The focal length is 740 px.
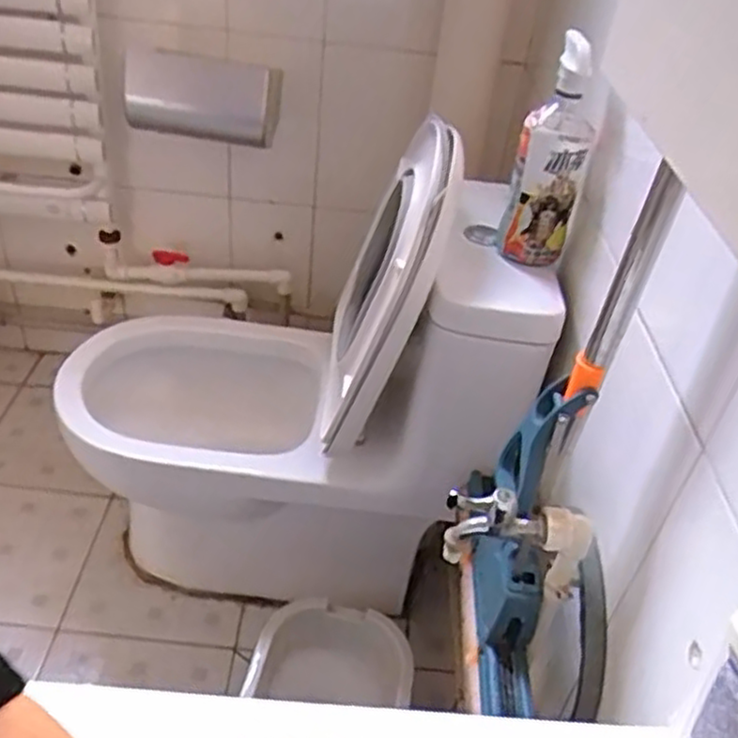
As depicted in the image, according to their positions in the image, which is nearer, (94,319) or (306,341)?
(306,341)

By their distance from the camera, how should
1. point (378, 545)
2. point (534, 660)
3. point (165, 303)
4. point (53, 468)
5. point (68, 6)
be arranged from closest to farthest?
point (534, 660) < point (378, 545) < point (68, 6) < point (53, 468) < point (165, 303)

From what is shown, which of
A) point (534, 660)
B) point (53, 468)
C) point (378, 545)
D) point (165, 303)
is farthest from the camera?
point (165, 303)

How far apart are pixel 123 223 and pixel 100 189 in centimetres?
13.1

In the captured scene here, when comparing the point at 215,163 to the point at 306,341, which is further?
the point at 215,163

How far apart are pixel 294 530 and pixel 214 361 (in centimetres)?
38.8

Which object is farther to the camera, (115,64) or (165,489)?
(115,64)

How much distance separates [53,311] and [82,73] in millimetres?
624

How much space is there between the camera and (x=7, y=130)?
4.725 ft

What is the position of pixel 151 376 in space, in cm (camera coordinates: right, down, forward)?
(-40.1, 1.5, 136.6)

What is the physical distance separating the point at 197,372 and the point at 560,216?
74.7cm

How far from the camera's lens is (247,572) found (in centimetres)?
131.3

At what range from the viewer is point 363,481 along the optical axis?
1082 millimetres

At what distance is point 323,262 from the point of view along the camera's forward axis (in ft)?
5.50

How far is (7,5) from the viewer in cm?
130.5

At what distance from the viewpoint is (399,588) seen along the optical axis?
1198 millimetres

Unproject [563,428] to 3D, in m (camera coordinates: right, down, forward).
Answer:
(0.177, 0.054, 0.674)

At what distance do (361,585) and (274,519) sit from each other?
191 millimetres

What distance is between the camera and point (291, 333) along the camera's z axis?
137.2 centimetres

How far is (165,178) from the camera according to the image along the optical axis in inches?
62.90

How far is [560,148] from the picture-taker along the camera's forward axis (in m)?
0.89

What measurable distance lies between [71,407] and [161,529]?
0.38 meters

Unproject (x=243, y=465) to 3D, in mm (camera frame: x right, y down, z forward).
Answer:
(-182, 140, 1077)
